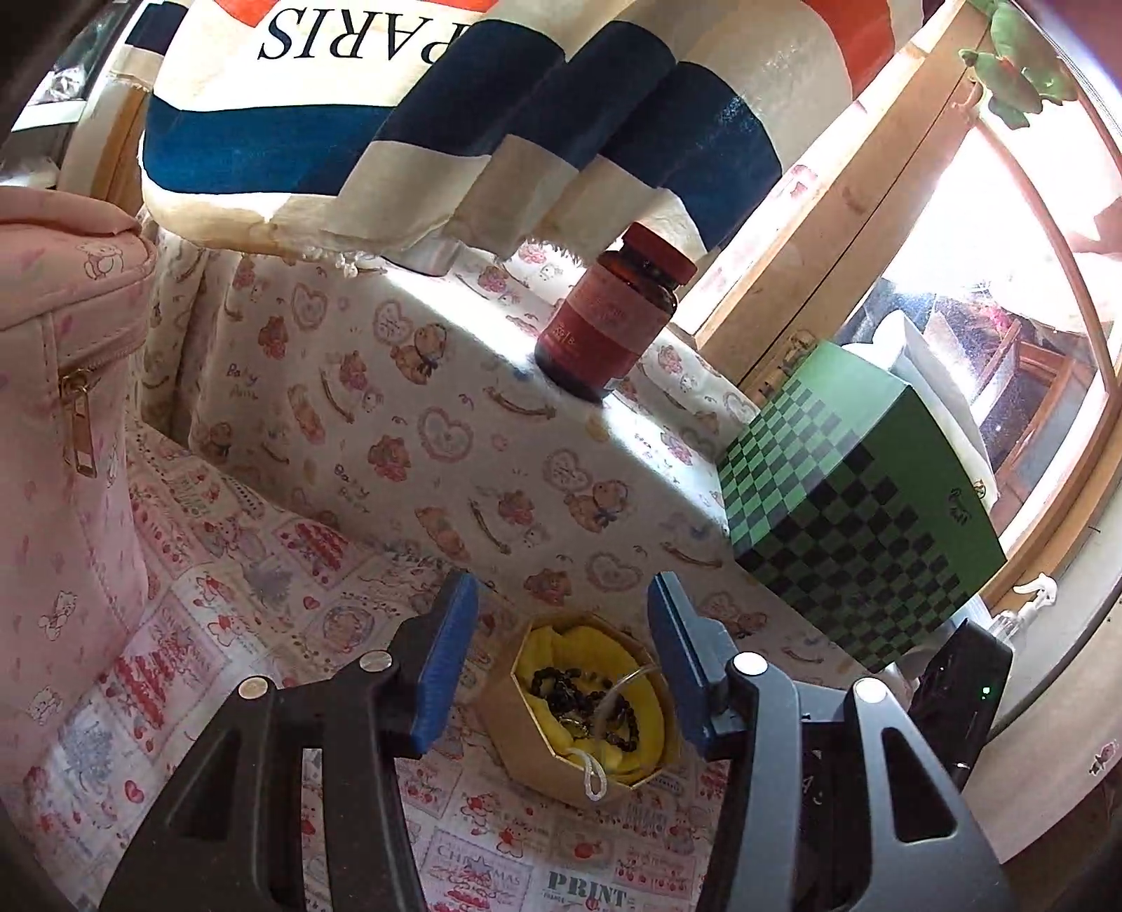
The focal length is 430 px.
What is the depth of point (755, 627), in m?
0.256
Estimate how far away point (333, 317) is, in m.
0.231
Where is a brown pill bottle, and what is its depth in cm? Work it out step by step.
Location: (621, 302)
Opposite edges: (576, 284), (650, 343)
Apparent size = √((650 - 576)² + (343 - 284)²) = 95 px
True size ≈ 5.2 cm
Distance = focal length × true size / apparent size = 430 × 5.2 / 95 = 23.5 cm
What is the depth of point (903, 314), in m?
0.191
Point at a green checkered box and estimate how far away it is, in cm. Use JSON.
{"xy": [855, 511], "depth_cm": 18.4}
